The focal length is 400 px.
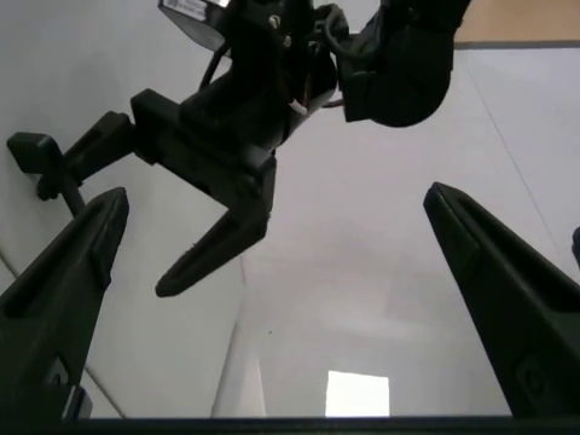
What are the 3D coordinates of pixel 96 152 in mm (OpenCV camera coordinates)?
(-119, -40, 233)

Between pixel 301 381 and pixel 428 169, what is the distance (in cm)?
74.2

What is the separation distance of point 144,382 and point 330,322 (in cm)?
50.9

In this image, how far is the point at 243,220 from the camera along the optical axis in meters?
0.230

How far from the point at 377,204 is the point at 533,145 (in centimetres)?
53.2

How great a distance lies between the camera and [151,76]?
374 millimetres

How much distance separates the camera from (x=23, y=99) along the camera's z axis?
0.722ft

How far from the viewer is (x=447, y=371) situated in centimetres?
80.0

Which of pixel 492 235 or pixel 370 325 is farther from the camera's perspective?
pixel 370 325

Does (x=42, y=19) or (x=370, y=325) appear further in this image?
(x=370, y=325)

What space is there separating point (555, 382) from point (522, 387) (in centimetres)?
1.1

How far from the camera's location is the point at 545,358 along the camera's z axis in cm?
8.5

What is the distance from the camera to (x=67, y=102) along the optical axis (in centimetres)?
25.8

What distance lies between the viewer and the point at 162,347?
0.444m

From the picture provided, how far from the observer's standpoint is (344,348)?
0.812 m

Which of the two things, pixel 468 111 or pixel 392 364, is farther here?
pixel 468 111

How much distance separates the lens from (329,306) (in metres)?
0.873

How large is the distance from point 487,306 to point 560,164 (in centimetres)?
130.6

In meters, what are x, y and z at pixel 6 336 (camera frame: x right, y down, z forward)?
(-0.056, 0.023, 0.072)

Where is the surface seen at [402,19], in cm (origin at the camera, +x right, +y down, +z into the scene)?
(7.1, -12.5, 26.0)

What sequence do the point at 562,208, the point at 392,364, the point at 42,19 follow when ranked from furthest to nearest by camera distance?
the point at 562,208, the point at 392,364, the point at 42,19

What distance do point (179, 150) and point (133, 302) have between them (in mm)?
202

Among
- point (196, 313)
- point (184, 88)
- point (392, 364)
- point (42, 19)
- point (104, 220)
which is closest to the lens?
point (104, 220)
